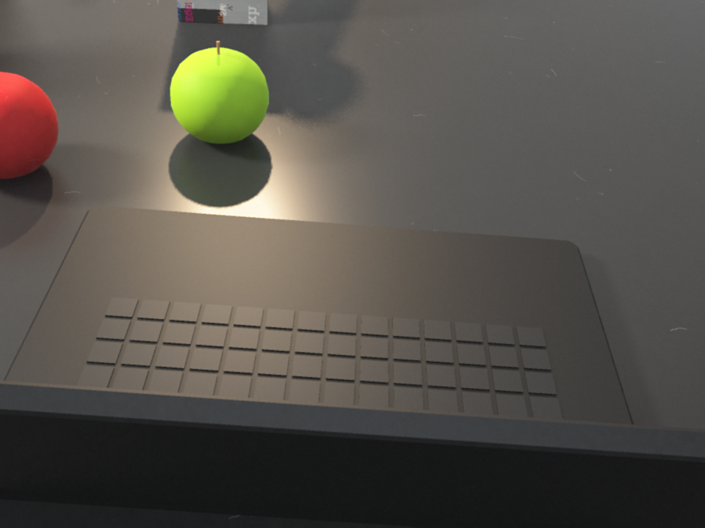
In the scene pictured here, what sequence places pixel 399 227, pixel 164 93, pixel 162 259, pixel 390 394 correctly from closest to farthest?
pixel 390 394
pixel 162 259
pixel 399 227
pixel 164 93

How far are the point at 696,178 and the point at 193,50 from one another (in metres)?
0.481

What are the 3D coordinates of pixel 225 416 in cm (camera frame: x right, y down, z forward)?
(-3.0, 3.6, 19.2)

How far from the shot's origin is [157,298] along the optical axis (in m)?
0.492

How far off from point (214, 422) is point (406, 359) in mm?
282

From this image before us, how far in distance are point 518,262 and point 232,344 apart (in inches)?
8.05

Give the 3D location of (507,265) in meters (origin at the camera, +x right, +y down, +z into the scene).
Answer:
(0.105, 0.001, 0.543)

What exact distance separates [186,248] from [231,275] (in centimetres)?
4.1

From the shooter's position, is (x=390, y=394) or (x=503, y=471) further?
(x=390, y=394)

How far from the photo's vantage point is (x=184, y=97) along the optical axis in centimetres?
61.7

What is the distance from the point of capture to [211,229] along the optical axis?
0.550 m

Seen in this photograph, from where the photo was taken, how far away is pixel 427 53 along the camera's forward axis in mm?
829

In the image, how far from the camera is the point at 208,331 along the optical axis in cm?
47.2

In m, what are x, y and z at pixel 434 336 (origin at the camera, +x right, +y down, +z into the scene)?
(0.049, 0.043, 0.482)

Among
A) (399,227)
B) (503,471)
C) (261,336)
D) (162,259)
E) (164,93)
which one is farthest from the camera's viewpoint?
(164,93)

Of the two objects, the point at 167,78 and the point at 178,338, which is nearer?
the point at 178,338

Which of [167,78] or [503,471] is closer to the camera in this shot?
[503,471]

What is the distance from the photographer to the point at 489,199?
62.5 cm

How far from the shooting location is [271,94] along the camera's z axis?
73.5 centimetres

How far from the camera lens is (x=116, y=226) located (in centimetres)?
54.5

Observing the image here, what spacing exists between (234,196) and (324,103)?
170mm

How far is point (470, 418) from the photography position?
0.195m

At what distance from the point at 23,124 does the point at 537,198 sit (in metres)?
0.383
